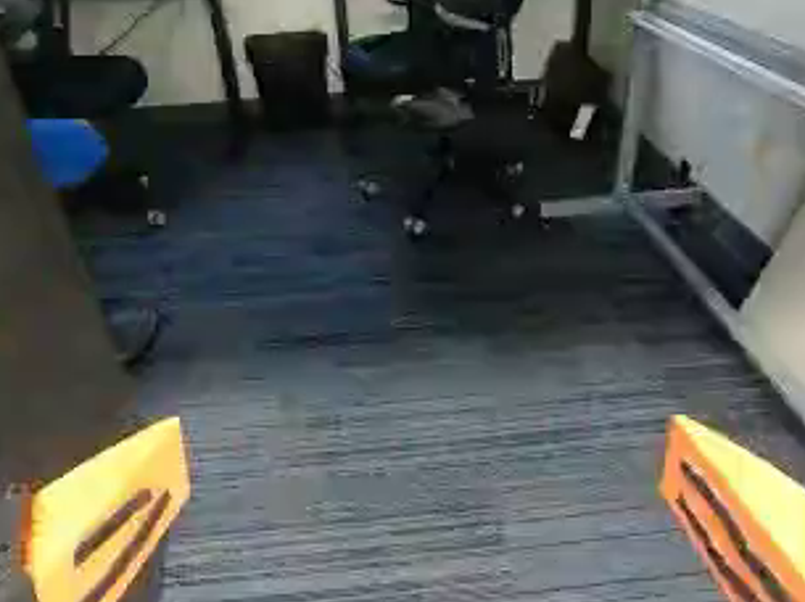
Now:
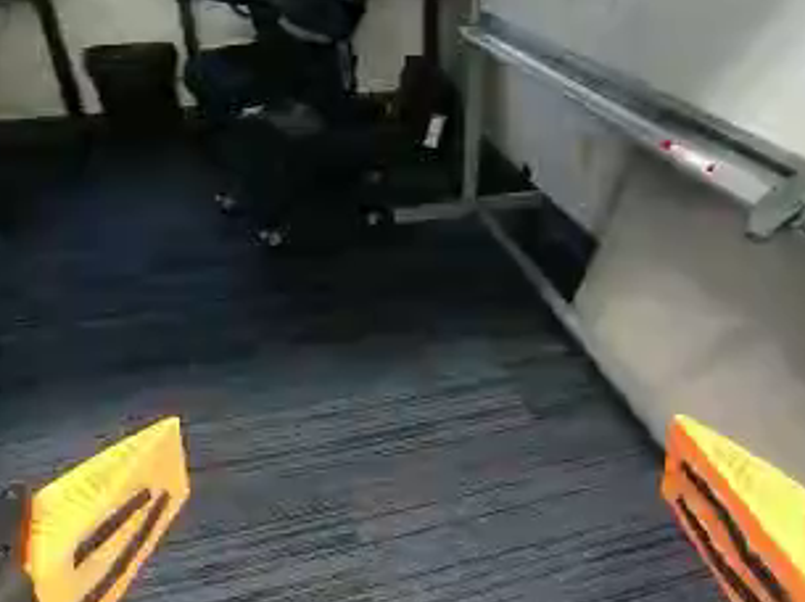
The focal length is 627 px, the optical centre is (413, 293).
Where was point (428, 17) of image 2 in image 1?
[581, 0]
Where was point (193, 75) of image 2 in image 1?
[345, 63]
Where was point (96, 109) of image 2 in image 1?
[253, 95]
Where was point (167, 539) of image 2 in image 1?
[318, 518]
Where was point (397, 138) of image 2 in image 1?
[543, 128]
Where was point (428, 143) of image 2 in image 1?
[575, 135]
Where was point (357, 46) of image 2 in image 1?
[515, 32]
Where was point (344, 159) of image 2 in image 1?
[488, 149]
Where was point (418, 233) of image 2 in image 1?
[567, 228]
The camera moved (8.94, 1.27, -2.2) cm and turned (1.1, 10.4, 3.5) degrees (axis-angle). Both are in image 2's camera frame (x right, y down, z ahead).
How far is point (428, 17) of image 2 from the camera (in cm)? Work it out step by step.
Same point in image 1: (581, 0)
Lens distortion: small
Corrected for the turn = (581, 0) rotated by (-1.1, -10.4, -3.5) degrees = (446, 17)
Parallax in x = 446 − 428 = 18 px
Pixels from centre = 446 − 413 = 33 px
Depth = (focal length × move right − pixels from centre × move ahead) / parallax = (627 × 8.94 − 33 × (-2.2)) / 18 = (5605.38 − (-72.6)) / 18 = 5677.98 / 18 = 315.4 cm
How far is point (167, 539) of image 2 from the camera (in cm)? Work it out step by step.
Same point in image 1: (318, 518)
Lens distortion: small
Corrected for the turn = (318, 518) rotated by (-1.1, -10.4, -3.5) degrees = (211, 551)
Parallax in x = 211 − 167 = 44 px
Pixels from centre = 211 − 413 = -202 px
Depth = (focal length × move right − pixels from centre × move ahead) / parallax = (627 × 8.94 − (-202) × (-2.2)) / 44 = (5605.38 − 444.4) / 44 = 5160.98 / 44 = 117.3 cm
